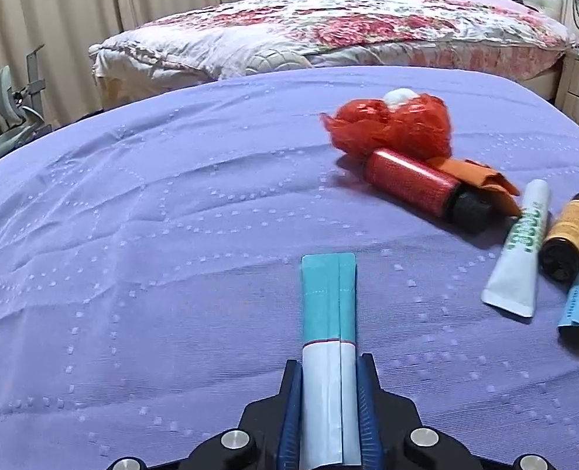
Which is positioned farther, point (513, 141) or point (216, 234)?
point (513, 141)

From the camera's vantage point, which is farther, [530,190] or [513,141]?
[513,141]

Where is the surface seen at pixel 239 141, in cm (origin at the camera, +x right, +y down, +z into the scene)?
(-3.9, -7.2, 27.0)

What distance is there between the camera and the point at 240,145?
26.5cm

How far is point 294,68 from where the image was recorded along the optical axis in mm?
471

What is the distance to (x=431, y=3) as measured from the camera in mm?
1270

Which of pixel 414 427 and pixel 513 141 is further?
pixel 513 141

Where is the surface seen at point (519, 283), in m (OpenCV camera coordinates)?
(0.102, 0.019, 0.136)

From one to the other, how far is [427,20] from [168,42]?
2.129 feet

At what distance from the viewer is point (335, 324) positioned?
127mm

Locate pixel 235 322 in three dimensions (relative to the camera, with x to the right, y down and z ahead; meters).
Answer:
(-0.023, 0.036, 0.145)

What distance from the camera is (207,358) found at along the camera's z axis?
134 mm

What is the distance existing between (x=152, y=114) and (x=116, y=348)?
11.19 inches

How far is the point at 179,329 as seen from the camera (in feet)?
0.477

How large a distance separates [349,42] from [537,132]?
17.38 inches

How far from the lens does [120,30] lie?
2.127 meters

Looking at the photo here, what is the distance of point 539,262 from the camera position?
14.2 centimetres

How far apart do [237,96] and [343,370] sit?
0.314 metres

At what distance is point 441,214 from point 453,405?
9.7 centimetres

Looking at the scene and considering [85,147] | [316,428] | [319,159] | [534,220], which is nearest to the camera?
[316,428]

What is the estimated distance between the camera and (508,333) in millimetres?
123

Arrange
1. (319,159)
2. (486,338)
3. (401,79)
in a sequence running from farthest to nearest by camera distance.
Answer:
(401,79) > (319,159) > (486,338)

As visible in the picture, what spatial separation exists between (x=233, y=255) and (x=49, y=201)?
19.8 cm
